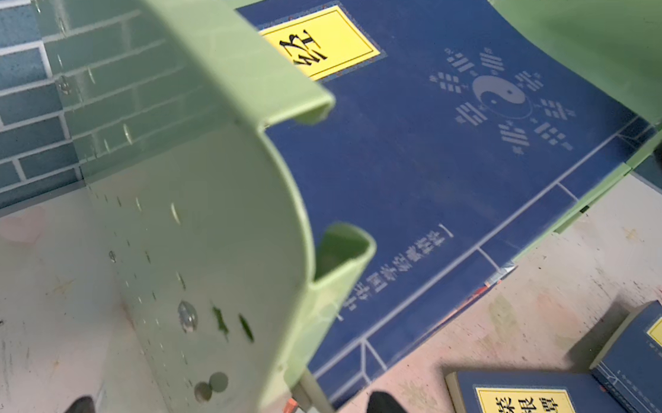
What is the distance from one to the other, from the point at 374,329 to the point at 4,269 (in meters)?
0.433

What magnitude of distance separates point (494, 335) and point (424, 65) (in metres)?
0.381

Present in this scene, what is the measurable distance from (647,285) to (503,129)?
533 mm

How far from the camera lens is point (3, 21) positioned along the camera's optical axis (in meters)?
0.290

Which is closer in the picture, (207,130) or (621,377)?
(207,130)

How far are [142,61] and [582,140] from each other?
6.68 inches

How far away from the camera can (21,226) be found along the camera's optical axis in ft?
1.264

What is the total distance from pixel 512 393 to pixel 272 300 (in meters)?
0.440

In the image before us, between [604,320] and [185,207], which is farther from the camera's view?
[604,320]

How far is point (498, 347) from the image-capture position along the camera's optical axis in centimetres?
48.3

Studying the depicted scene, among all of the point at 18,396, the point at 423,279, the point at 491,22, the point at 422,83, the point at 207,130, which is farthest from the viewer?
the point at 18,396

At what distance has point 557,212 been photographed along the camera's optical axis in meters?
0.154

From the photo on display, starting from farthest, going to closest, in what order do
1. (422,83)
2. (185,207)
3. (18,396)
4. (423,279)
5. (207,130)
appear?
(18,396)
(422,83)
(423,279)
(185,207)
(207,130)

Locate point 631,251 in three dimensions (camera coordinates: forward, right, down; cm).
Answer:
(62.6, 36.3, 4.8)

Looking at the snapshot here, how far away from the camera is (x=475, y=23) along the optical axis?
0.206 metres

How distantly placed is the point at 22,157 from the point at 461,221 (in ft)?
1.530

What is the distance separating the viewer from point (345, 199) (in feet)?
0.427

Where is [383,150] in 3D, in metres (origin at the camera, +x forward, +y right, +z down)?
(0.146, 0.016, -0.018)

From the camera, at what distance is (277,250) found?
56mm

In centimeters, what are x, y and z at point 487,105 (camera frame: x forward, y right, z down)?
(17.7, 5.8, -3.8)

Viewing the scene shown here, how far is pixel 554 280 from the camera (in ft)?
1.840

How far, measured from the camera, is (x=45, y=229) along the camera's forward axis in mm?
393

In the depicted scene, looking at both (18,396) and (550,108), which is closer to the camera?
(550,108)
